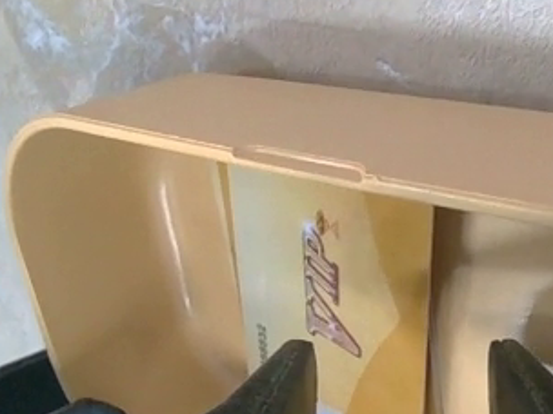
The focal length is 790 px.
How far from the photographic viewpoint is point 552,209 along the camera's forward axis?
0.307 feet

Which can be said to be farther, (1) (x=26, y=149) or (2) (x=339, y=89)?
(1) (x=26, y=149)

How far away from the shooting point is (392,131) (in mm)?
127

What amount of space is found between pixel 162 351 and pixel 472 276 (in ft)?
0.323

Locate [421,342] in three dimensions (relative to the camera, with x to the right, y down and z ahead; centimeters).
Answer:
(2.9, 2.7, 15.6)

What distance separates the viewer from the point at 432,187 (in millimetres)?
105

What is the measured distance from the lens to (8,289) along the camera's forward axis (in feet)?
1.061

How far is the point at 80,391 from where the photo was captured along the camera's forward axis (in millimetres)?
207

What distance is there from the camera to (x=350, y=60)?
159mm

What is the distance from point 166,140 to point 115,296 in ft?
0.270

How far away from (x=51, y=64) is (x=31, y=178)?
63 mm

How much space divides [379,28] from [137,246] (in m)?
0.090

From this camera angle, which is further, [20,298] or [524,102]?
[20,298]

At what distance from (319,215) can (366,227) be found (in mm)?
12

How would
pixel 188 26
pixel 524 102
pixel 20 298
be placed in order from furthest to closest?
1. pixel 20 298
2. pixel 188 26
3. pixel 524 102

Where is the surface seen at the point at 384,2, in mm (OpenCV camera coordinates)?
(20, -38, 148)

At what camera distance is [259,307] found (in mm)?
190

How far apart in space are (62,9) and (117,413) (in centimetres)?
10.6

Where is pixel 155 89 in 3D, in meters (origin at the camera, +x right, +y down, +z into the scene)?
(-0.023, -0.023, 0.166)

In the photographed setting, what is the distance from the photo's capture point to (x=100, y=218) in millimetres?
199

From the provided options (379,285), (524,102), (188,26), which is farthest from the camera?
(188,26)

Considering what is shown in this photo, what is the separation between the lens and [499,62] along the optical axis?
0.444ft
